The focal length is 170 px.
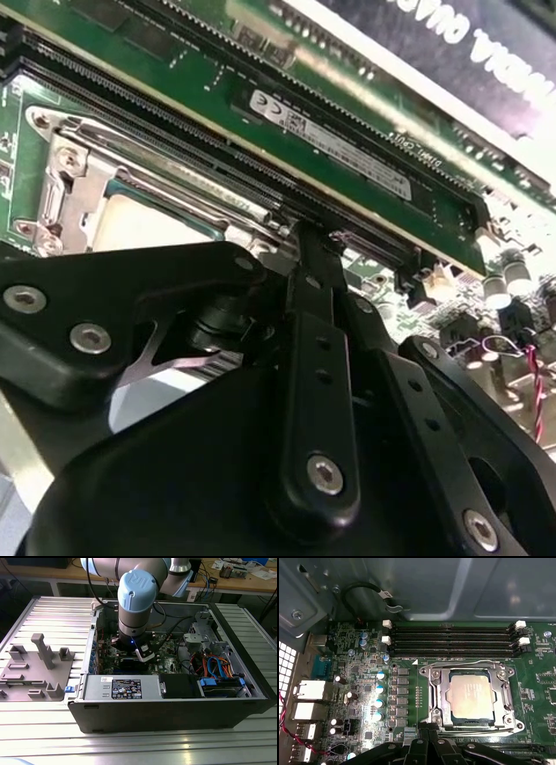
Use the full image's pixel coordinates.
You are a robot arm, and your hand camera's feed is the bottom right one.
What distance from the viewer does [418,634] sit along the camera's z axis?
198 mm

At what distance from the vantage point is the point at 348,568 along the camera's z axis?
0.14 meters

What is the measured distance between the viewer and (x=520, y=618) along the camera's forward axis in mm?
200

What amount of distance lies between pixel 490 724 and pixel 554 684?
85 mm

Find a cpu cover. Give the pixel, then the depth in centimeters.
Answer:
(469, 670), 18.4 centimeters

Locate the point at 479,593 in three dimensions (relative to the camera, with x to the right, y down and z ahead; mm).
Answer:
(60, -68, 164)

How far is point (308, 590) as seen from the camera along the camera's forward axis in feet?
0.42

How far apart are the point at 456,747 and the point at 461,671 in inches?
3.50

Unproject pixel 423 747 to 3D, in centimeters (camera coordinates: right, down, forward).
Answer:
(0.3, 5.0, 10.1)

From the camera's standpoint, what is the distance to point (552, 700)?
0.574 feet

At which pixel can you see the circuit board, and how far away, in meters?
(409, 651), 0.191 meters

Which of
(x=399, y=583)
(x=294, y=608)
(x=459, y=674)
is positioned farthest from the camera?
(x=459, y=674)

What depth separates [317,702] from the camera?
0.511 ft

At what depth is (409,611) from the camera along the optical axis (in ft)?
0.65

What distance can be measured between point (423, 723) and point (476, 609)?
5.28 inches

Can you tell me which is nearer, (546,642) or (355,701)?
(355,701)

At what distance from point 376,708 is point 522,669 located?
16.2 cm

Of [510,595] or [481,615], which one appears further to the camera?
[481,615]

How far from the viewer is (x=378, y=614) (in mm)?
195
